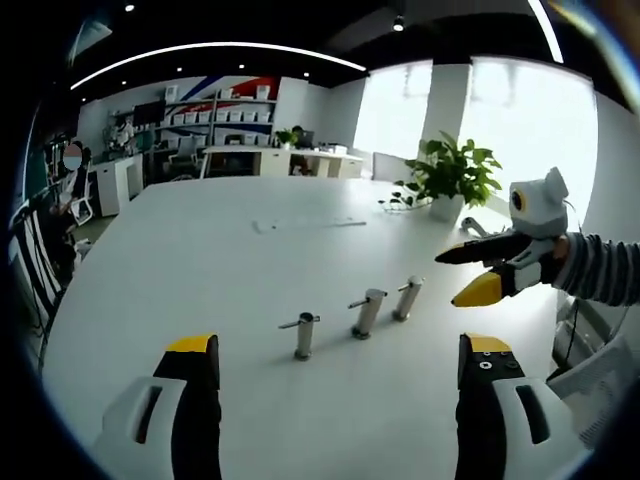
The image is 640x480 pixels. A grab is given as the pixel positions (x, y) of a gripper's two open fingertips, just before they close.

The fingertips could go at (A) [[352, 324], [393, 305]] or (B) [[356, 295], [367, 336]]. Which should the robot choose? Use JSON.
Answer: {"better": "B", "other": "finger_hits_object"}

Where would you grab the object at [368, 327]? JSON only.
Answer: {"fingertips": [[359, 295], [371, 334]]}

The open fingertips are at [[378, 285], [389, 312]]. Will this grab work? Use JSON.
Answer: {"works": false, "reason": "blocked"}

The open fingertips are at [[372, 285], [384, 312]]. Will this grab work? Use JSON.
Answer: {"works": false, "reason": "misses"}

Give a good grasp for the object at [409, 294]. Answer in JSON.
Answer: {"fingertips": [[397, 285], [411, 312]]}

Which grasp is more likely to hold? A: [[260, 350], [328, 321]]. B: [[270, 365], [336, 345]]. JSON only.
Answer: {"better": "A", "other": "slips"}

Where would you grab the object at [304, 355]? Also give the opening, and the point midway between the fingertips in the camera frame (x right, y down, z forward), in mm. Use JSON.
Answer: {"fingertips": [[288, 317], [314, 362]], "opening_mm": 59, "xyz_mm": [-32, 90, 187]}

